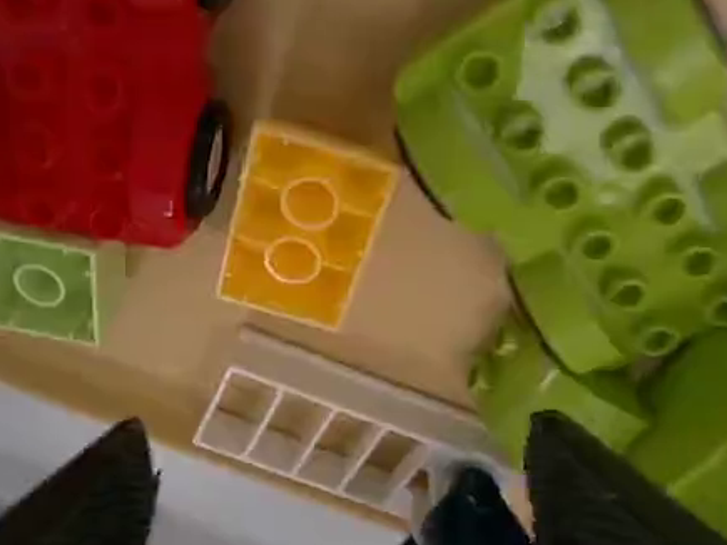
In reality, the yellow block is 31 millimeters wide.
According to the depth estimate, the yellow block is 145 millimeters from the camera.
